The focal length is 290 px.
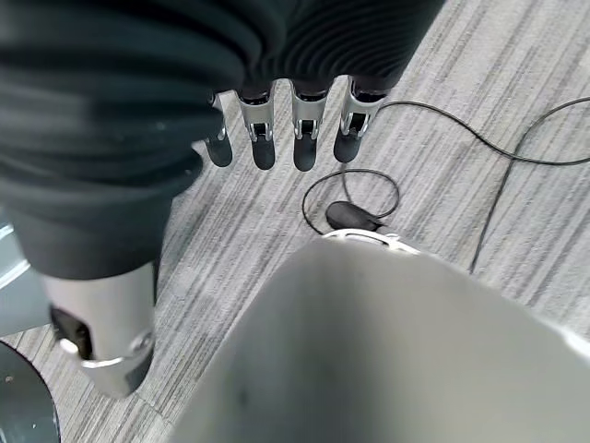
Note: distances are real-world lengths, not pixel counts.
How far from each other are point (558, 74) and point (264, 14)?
27.85 inches

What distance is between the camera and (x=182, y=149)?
6.0 centimetres

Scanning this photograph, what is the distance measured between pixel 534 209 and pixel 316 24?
61.8cm

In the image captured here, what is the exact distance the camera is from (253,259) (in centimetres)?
60.0

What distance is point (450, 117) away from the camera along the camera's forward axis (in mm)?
537

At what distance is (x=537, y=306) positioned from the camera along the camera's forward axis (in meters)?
0.50

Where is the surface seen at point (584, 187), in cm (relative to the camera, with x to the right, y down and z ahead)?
(51.9, -8.2, 49.2)

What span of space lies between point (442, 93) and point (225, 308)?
59.1cm

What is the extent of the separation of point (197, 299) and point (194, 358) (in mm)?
127

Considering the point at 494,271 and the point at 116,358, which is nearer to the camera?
the point at 116,358

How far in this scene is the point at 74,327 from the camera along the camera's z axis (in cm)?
6.2

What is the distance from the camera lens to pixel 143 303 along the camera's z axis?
2.66 inches

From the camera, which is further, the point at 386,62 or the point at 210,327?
the point at 210,327

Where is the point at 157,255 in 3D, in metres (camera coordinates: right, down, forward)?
(-0.028, 0.004, 0.066)

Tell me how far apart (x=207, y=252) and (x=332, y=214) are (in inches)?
10.80

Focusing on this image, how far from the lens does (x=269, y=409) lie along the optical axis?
182 mm

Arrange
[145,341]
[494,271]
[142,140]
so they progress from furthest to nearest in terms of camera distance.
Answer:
1. [494,271]
2. [145,341]
3. [142,140]

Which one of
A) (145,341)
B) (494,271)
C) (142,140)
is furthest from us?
(494,271)

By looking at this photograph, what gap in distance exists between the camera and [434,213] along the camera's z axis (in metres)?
0.54

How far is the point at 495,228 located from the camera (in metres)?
0.52

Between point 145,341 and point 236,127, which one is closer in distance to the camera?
point 145,341

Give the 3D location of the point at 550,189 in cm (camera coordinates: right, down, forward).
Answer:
(46.7, -8.0, 50.3)

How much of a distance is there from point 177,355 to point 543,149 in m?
0.81
